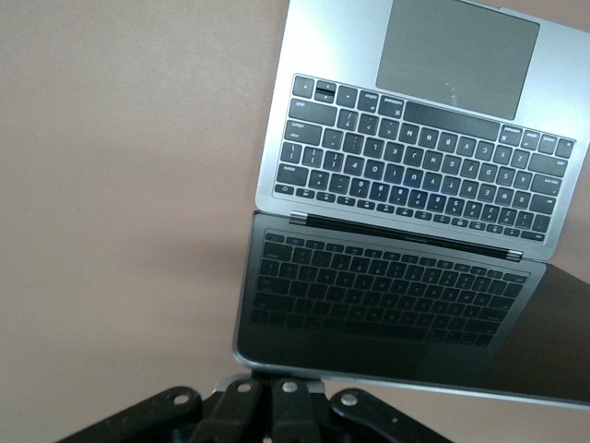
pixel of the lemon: Not in view
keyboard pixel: (416, 157)
